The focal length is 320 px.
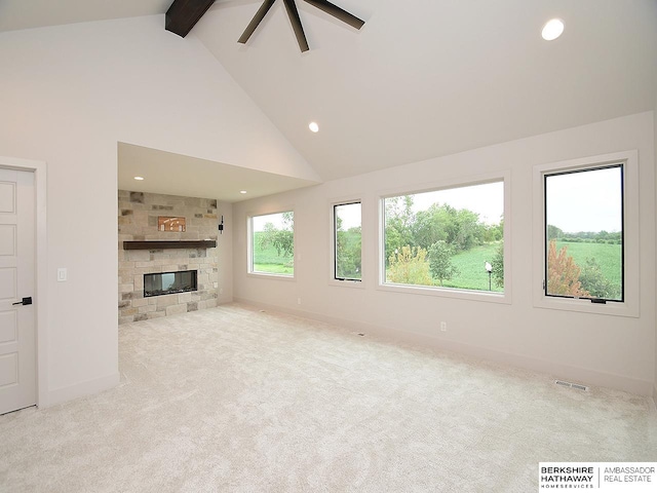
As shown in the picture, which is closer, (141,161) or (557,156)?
(557,156)

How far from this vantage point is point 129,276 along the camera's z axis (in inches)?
231

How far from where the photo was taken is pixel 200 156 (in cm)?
384

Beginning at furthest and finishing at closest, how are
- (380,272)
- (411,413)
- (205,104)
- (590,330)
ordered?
(380,272) → (205,104) → (590,330) → (411,413)

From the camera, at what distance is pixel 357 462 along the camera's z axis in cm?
200

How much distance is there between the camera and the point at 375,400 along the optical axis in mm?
2789

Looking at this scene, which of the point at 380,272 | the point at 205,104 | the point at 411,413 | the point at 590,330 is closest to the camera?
the point at 411,413

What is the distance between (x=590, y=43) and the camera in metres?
2.49

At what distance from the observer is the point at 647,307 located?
9.25ft

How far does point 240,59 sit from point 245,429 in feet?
12.9

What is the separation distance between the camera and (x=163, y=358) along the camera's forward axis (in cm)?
385

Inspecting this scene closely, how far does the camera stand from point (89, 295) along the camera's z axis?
3.01 meters

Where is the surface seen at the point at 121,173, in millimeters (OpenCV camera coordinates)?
(-2922, -1037, 4473)

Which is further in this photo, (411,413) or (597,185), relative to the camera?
(597,185)

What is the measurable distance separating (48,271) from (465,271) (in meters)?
4.44

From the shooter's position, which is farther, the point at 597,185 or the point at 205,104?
the point at 205,104

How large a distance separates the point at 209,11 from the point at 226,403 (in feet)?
12.9

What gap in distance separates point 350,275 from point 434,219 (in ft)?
5.58

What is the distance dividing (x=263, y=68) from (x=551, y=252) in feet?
12.8

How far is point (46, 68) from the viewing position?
2793mm

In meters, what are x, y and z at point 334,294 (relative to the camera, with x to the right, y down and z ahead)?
(0.10, 0.82, 5.45)

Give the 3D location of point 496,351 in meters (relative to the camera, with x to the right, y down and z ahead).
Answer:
(1.94, 1.22, 3.67)

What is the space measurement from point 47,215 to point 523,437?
421 centimetres
